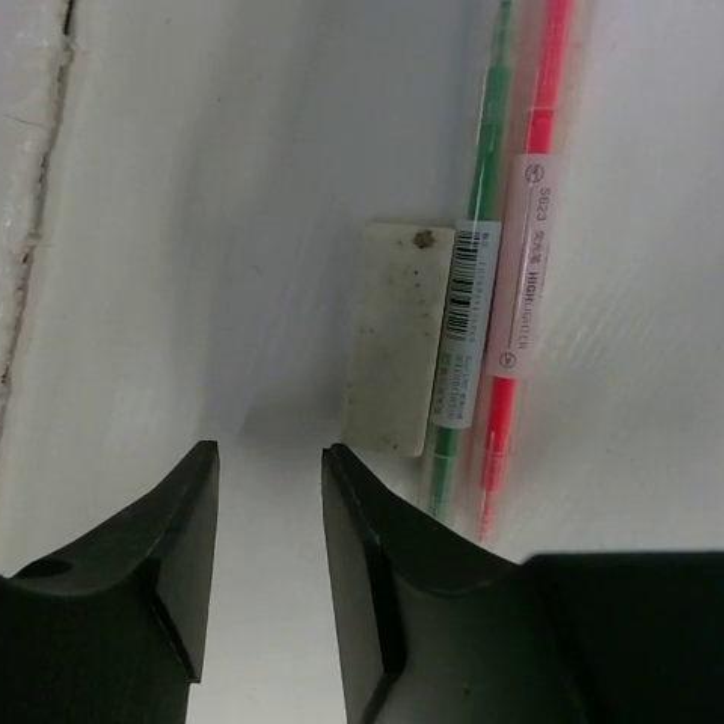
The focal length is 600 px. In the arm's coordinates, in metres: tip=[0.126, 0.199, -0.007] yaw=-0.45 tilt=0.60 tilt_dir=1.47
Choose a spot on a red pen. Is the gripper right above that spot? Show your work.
Red pen: at (534, 172)
Spot straight below the gripper: (275, 442)
Gap right in the image ~ 0.056 m
Gap up in the image ~ 0.068 m
Image right, in the arm's axes = (cos(yaw), sin(yaw)) = (cos(-0.45), sin(-0.45)) = (0.900, -0.435)
Image up, in the arm's axes = (-sin(yaw), cos(yaw)) = (0.435, 0.900)
Move = gap right * image right + gap up * image up = 0.056 * (0.900, -0.435) + 0.068 * (0.435, 0.900) = (0.080, 0.037) m
New position = tip + move = (0.126, 0.199) + (0.080, 0.037) = (0.206, 0.236) m
Distance to move = sqrt(0.080**2 + 0.037**2) = 0.088 m
Lined up (within 0.02 m)? 0.088 >= 0.02, so no
